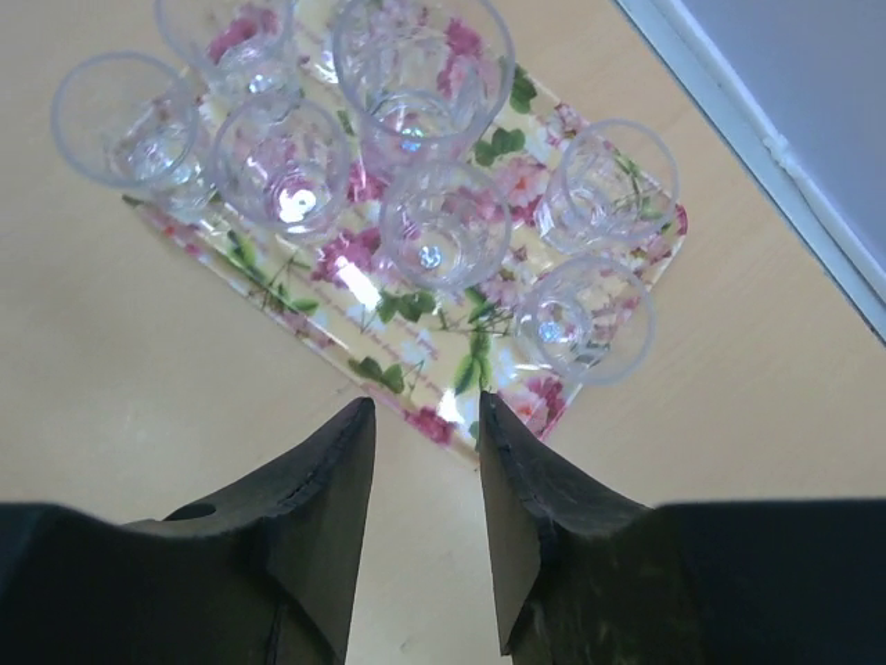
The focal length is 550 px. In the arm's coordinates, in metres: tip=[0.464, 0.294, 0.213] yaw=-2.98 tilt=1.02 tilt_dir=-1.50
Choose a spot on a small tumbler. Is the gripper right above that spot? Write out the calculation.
Small tumbler: pixel (586, 322)
Where the gripper would land: (394, 411)
Error right in the image: about 0.118 m
Error up in the image: about 0.054 m
Image right, in the arm's axes = (cos(yaw), sin(yaw)) = (cos(-2.98), sin(-2.98)) = (-0.987, -0.161)
Image up, in the arm's axes = (-sin(yaw), cos(yaw)) = (0.161, -0.987)
Move = error right * image right + error up * image up = 0.118 * (-0.987, -0.161) + 0.054 * (0.161, -0.987) = (-0.108, -0.072) m
Target = tip + move = (0.464, 0.294) + (-0.108, -0.072) = (0.356, 0.222) m
Length of the move = sqrt((-0.108)^2 + (-0.072)^2) = 0.130 m
Lined up (within 0.02 m)? 0.130 >= 0.02, so no
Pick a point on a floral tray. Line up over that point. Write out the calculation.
Floral tray: pixel (422, 349)
Where the gripper would land: (394, 411)
Error right in the image: about 0.017 m
Error up in the image: about 0.037 m
Image right, in the arm's axes = (cos(yaw), sin(yaw)) = (cos(-2.98), sin(-2.98)) = (-0.987, -0.161)
Image up, in the arm's axes = (-sin(yaw), cos(yaw)) = (0.161, -0.987)
Move = error right * image right + error up * image up = 0.017 * (-0.987, -0.161) + 0.037 * (0.161, -0.987) = (-0.011, -0.039) m
Target = tip + move = (0.464, 0.294) + (-0.011, -0.039) = (0.453, 0.255) m
Length of the move = sqrt((-0.011)^2 + (-0.039)^2) = 0.041 m
Lined up before moving (within 0.02 m)? 0.041 >= 0.02, so no
